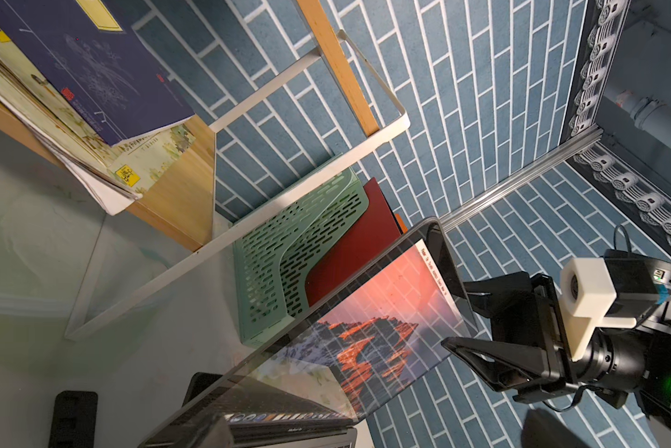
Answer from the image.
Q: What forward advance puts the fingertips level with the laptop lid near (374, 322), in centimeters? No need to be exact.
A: 12
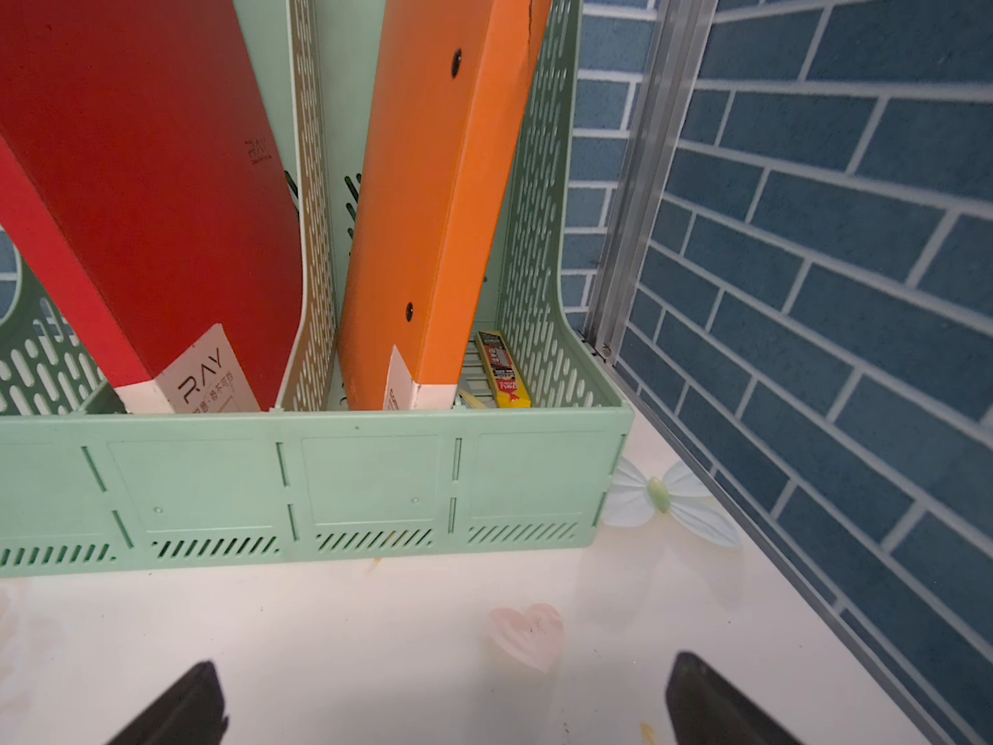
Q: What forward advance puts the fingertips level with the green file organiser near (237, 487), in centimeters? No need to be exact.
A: 11
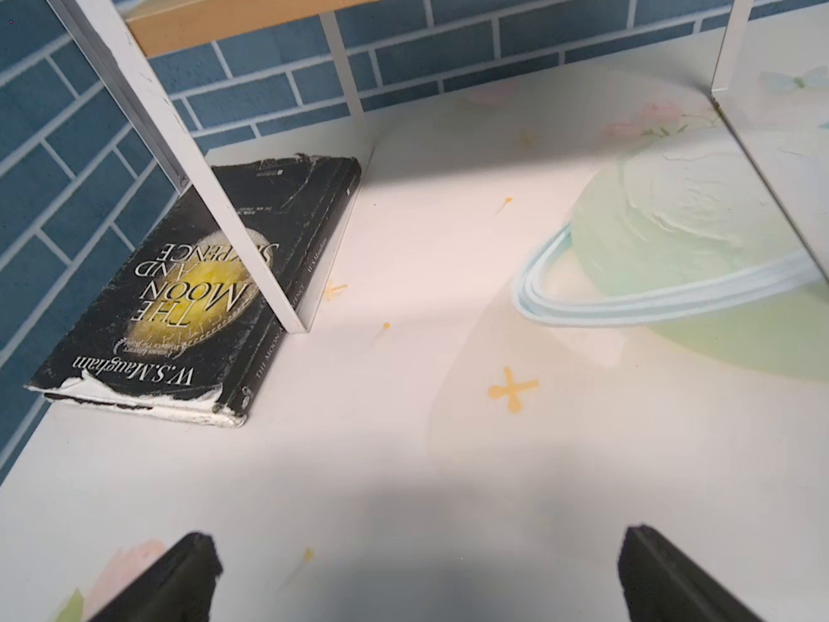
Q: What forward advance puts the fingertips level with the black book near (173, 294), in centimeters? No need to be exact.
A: 19
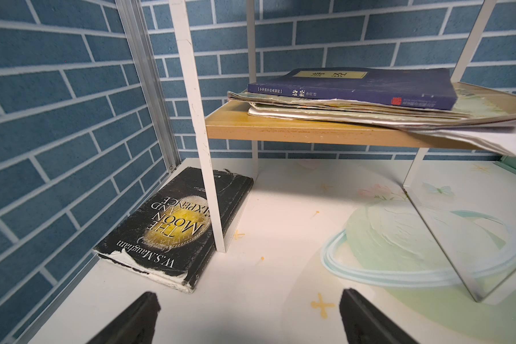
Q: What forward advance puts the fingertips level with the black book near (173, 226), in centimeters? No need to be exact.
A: 16
